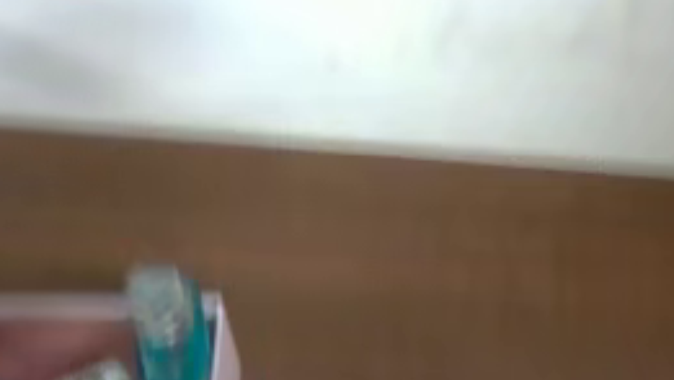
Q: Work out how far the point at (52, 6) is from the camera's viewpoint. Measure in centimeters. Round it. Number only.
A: 70
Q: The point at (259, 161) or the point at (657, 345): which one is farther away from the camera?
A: point at (259, 161)
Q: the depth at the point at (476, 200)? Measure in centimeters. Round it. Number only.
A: 72
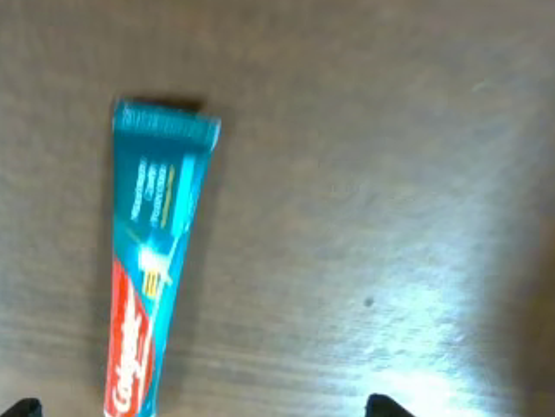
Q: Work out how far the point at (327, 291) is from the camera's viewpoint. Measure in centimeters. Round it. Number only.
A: 22
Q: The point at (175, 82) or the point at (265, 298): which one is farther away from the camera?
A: point at (265, 298)
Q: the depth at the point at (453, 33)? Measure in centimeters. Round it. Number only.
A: 18
